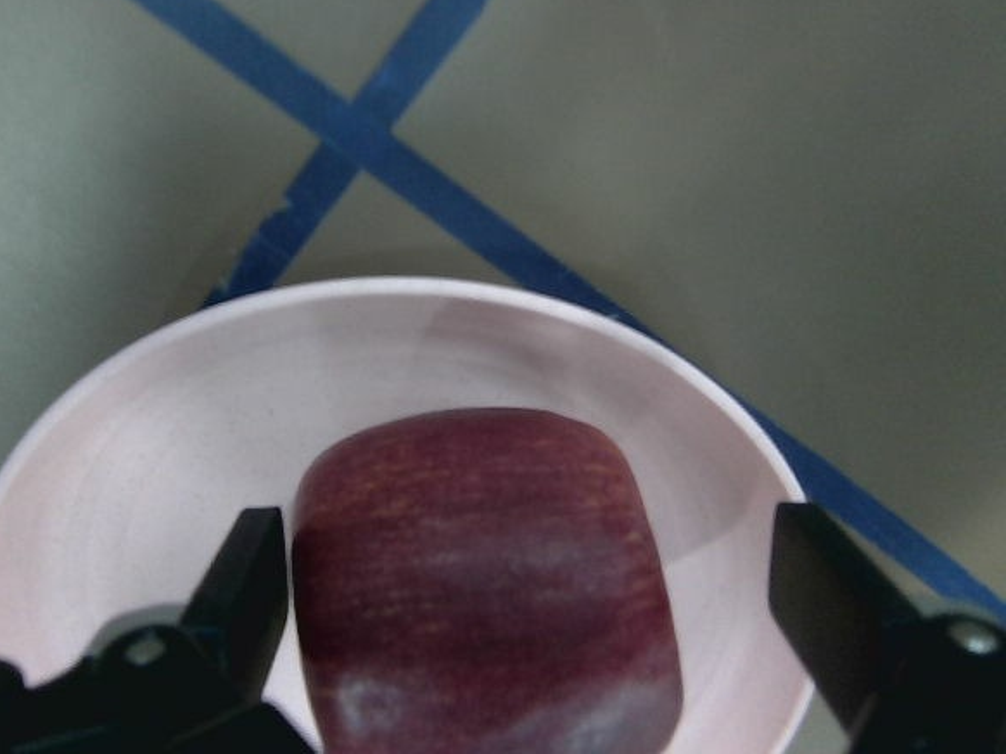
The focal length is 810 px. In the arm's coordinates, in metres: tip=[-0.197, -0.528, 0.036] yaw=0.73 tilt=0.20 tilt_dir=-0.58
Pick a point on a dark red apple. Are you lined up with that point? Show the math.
Dark red apple: at (481, 599)
Where the gripper would land: (525, 532)
Offset right in the image ~ -0.010 m
Offset up in the image ~ 0.007 m, ignoring height (the point only appears below the landing spot because of the viewpoint)
Image right, in the arm's axes = (cos(yaw), sin(yaw)) = (cos(0.73), sin(0.73)) = (0.745, 0.667)
Image up, in the arm's axes = (-sin(yaw), cos(yaw)) = (-0.667, 0.745)
Move = offset right * image right + offset up * image up = -0.010 * (0.745, 0.667) + 0.007 * (-0.667, 0.745) = (-0.012, -0.001) m
Goal = tip + move = (-0.197, -0.528) + (-0.012, -0.001) = (-0.209, -0.529) m
Length of the move = sqrt((-0.012)**2 + (-0.001)**2) = 0.012 m
Lined up (within 0.02 m)? 0.012 < 0.02, so yes
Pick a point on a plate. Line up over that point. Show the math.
Plate: at (201, 424)
Where the gripper would land: (525, 532)
Offset right in the image ~ -0.072 m
Offset up in the image ~ 0.008 m
Image right, in the arm's axes = (cos(yaw), sin(yaw)) = (cos(0.73), sin(0.73)) = (0.745, 0.667)
Image up, in the arm's axes = (-sin(yaw), cos(yaw)) = (-0.667, 0.745)
Move = offset right * image right + offset up * image up = -0.072 * (0.745, 0.667) + 0.008 * (-0.667, 0.745) = (-0.059, -0.042) m
Goal = tip + move = (-0.197, -0.528) + (-0.059, -0.042) = (-0.256, -0.570) m
Length of the move = sqrt((-0.059)**2 + (-0.042)**2) = 0.072 m
Lined up already (within 0.02 m)? 0.072 >= 0.02, so no
